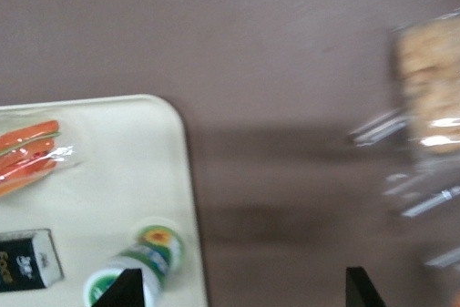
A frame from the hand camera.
Q1. Is the tray @ x=131, y=181 on the left or right of the gripper as seen in the photo?
A1. left

Q2. How far does the arm still need to advance before the fingertips are even with the tray @ x=131, y=181 in cm? Number only.
A2. 17.8

